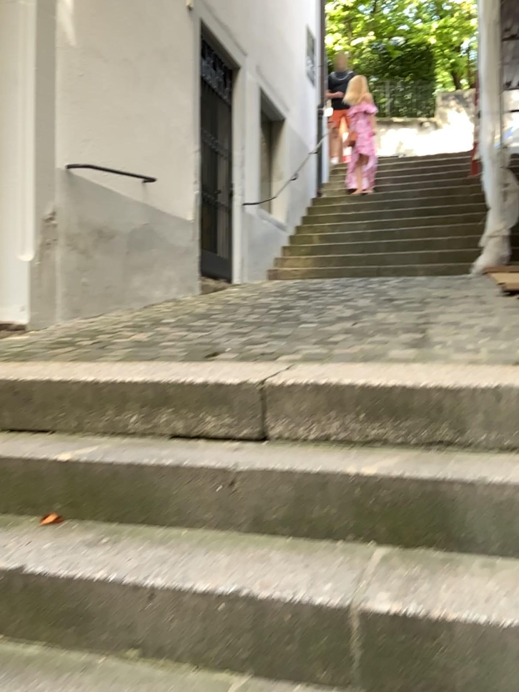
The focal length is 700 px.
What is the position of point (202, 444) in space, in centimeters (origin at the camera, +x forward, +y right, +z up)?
(182, -15, -25)

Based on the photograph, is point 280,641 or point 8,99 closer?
point 280,641

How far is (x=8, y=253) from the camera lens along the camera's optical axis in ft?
11.9

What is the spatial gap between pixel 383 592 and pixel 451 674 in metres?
0.18

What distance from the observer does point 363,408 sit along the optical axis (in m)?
1.81

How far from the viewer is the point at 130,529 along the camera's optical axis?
5.58 feet

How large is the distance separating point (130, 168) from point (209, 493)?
3.45 m

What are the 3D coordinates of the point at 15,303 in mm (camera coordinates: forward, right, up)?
(3642, -1263, 223)

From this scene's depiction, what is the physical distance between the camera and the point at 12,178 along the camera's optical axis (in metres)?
3.63

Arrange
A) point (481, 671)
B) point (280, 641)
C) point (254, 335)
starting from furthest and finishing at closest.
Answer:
point (254, 335)
point (280, 641)
point (481, 671)

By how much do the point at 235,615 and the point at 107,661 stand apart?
0.29 metres

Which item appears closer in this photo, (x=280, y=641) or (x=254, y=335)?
(x=280, y=641)

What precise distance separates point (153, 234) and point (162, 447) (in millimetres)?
3382

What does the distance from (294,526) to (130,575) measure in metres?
0.39

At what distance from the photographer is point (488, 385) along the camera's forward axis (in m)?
1.72

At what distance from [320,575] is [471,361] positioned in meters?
0.87

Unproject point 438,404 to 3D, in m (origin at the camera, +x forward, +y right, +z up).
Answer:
(1.75, 0.45, -0.15)

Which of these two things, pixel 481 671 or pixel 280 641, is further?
pixel 280 641

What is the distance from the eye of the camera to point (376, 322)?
3055 mm

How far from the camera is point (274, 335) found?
284 cm

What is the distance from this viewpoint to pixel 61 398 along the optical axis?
2.12 metres

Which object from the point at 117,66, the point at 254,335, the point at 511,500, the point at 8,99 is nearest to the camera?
the point at 511,500

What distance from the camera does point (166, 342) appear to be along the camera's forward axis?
2896 mm
